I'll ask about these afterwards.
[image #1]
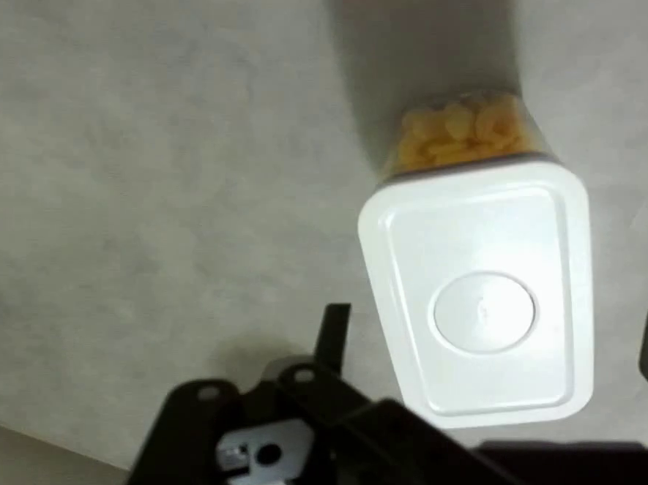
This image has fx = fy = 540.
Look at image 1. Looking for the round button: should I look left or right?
right
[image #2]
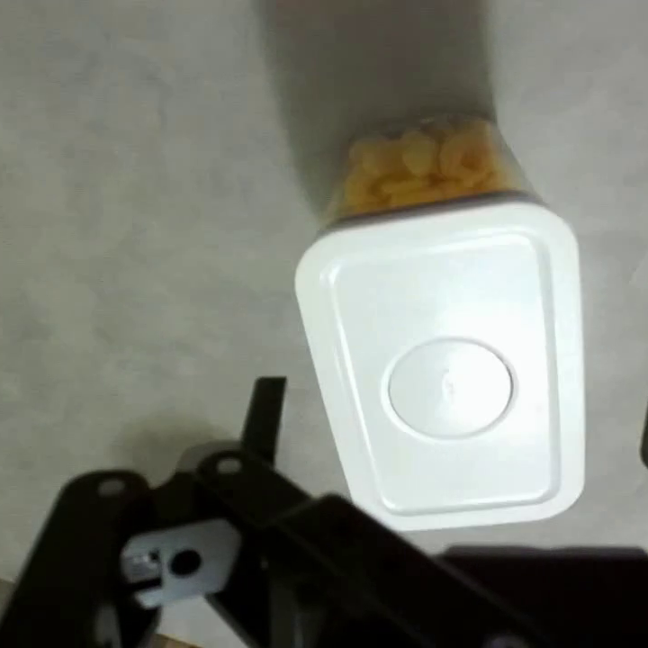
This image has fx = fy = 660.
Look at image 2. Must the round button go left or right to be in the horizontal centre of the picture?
left
